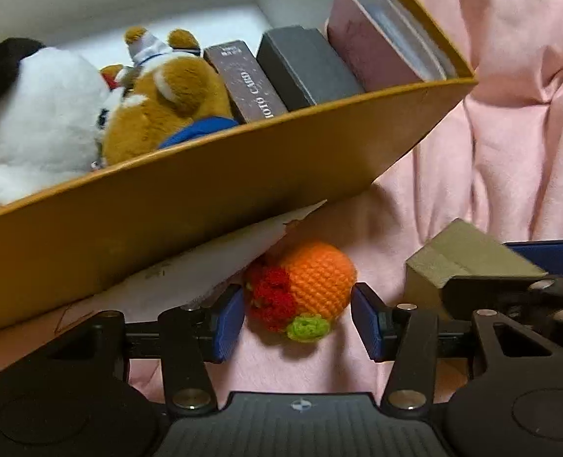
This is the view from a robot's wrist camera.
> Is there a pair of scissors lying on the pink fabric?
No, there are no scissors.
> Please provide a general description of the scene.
A black gripper is positioned over pink fabric, with a round orange item bearing red and green parts between its fingers. Above it is a yellowish-brown open container holding plush toys and several small boxes. Another box-like object and a dark item are visible at the right side.
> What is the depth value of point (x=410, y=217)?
21.9 centimeters
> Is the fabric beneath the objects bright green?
No, the fabric is pink.
